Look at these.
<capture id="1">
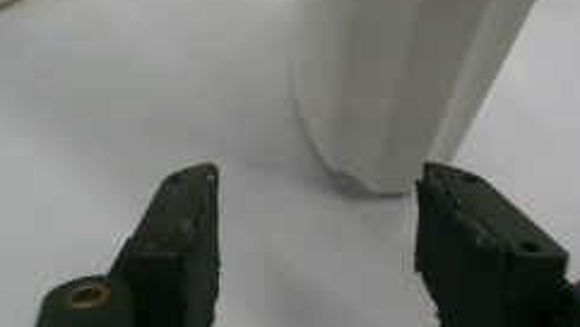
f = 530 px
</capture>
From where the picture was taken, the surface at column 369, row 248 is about 16 cm away.
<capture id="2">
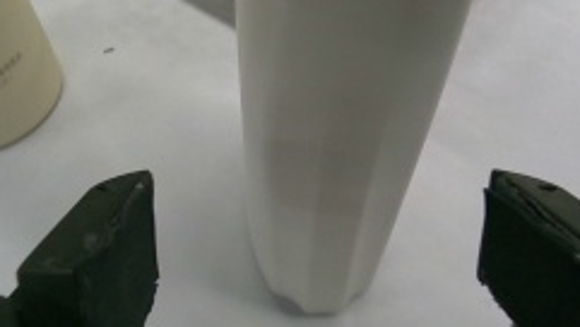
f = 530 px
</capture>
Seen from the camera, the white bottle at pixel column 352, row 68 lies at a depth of 12 cm.
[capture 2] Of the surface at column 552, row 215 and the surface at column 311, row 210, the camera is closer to the surface at column 552, row 215.
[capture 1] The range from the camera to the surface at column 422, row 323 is 15 cm.
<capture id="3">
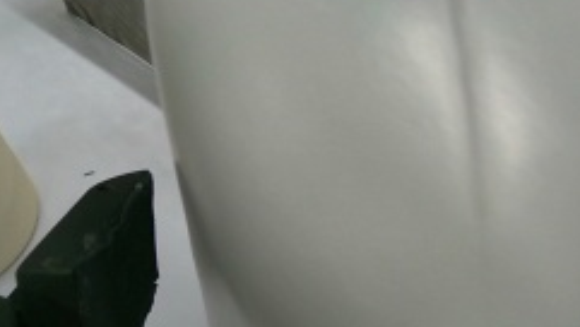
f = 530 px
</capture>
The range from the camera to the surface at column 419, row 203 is 7 cm.
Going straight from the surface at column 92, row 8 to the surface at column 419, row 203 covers 30 cm.
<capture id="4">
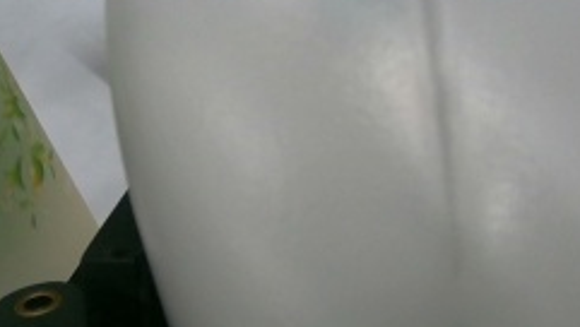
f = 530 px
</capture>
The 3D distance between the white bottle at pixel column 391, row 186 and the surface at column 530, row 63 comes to 2 cm.
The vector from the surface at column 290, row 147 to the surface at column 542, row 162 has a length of 3 cm.
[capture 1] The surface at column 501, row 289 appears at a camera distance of 7 cm.
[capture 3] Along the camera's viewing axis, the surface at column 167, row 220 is 26 cm out.
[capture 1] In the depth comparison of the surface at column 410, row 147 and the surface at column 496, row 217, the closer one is the surface at column 496, row 217.
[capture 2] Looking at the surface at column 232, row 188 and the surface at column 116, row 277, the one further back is the surface at column 232, row 188.
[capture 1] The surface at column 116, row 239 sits 16 cm from the camera.
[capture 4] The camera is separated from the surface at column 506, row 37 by 6 cm.
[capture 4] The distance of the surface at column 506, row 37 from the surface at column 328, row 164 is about 3 cm.
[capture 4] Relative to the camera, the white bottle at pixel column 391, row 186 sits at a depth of 6 cm.
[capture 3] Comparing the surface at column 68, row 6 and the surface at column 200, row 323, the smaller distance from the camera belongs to the surface at column 200, row 323.
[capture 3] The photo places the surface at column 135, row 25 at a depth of 29 cm.
